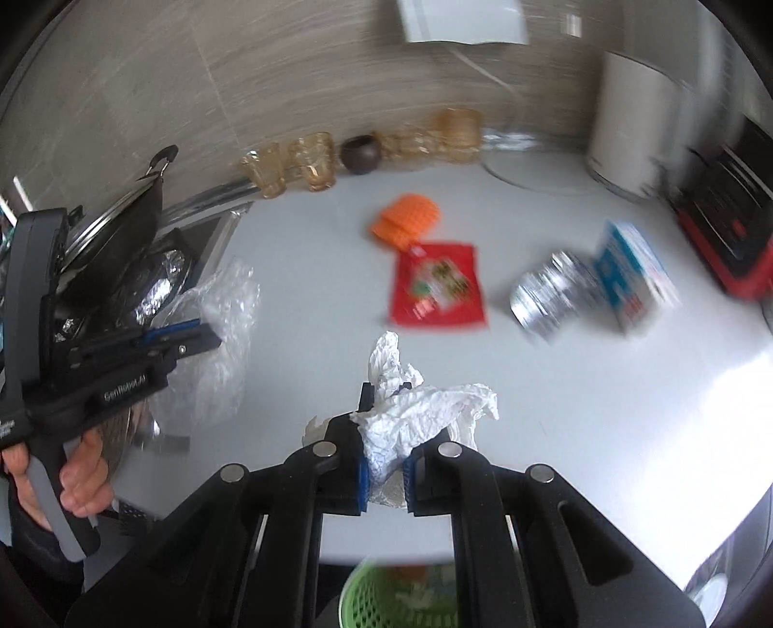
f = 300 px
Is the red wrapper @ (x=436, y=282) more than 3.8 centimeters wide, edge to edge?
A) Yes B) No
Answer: A
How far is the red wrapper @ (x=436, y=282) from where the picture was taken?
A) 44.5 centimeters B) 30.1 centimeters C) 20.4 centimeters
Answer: B
